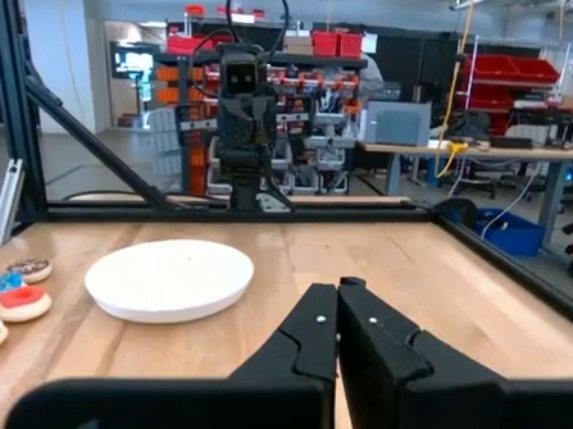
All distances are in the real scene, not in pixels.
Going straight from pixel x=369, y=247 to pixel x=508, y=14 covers two hundred two inches.
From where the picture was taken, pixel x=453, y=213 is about thirty inches away.
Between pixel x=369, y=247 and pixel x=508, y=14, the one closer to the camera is pixel x=369, y=247.
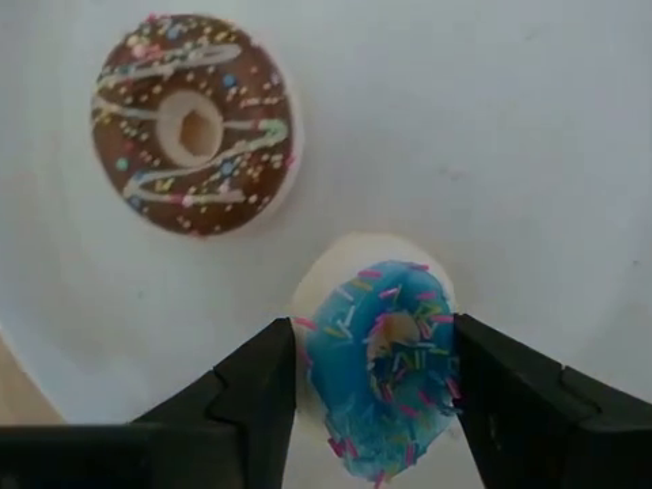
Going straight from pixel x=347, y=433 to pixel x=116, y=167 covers three inches.
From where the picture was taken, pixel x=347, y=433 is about four inches away.
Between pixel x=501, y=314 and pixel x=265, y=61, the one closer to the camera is pixel x=265, y=61.
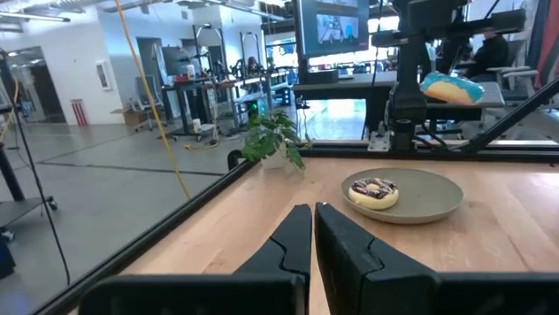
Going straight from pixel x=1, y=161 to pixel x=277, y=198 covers one hundred five inches.
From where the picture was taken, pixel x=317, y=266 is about fourteen inches away.
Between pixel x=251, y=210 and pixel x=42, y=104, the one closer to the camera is pixel x=251, y=210.
